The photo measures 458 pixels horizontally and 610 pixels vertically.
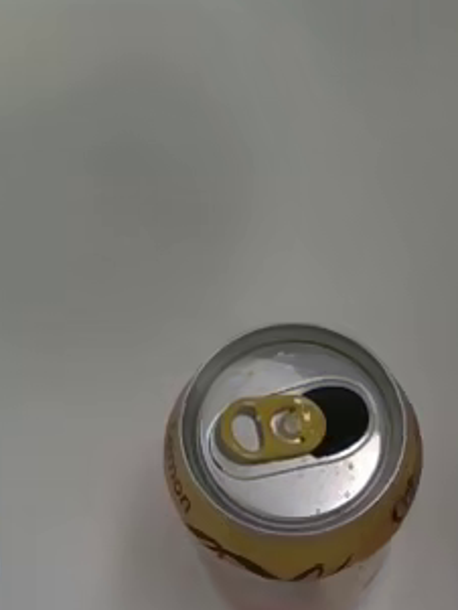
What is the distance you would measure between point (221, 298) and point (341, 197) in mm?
79

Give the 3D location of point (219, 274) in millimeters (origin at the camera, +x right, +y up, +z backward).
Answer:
(-4, 14, -364)

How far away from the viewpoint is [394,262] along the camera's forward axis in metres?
0.362

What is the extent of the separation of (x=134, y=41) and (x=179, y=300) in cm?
16.8

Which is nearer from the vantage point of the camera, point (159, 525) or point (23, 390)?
point (159, 525)

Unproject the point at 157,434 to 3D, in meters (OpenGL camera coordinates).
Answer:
(-0.029, -0.053, -0.328)

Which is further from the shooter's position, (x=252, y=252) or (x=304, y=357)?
(x=252, y=252)

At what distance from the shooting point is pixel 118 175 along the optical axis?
0.396 metres

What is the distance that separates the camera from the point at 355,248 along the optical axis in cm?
36.7

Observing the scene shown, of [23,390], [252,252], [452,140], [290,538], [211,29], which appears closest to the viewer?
[290,538]

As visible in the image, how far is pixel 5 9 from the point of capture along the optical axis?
46.1cm

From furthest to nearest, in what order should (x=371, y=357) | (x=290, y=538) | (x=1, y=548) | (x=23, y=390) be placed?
1. (x=23, y=390)
2. (x=1, y=548)
3. (x=371, y=357)
4. (x=290, y=538)

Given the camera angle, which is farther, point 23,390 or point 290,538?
point 23,390

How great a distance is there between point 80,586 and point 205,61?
0.897ft

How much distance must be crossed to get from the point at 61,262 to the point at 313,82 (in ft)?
0.537

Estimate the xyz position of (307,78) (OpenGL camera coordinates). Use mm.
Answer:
(42, 121, -422)

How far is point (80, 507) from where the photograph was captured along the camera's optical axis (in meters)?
0.315

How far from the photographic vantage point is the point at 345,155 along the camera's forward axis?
15.53 inches

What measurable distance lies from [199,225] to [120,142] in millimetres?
67

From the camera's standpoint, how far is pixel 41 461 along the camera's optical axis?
1.067ft

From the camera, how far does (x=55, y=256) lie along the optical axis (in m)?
0.374

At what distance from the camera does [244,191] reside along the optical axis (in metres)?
0.387

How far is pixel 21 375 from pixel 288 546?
193mm
